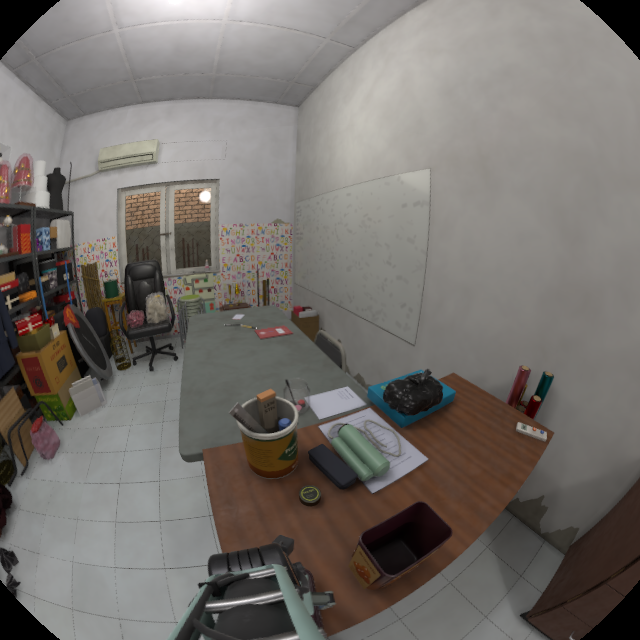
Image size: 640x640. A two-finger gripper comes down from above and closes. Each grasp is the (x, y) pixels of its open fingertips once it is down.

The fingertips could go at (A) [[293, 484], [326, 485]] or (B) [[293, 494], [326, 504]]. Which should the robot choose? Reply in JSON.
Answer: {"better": "B", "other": "misses"}

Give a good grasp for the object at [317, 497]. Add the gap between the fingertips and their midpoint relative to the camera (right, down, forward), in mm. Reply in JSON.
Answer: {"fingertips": [[295, 497], [324, 497]], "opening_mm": 71, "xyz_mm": [-25, 432, 498]}

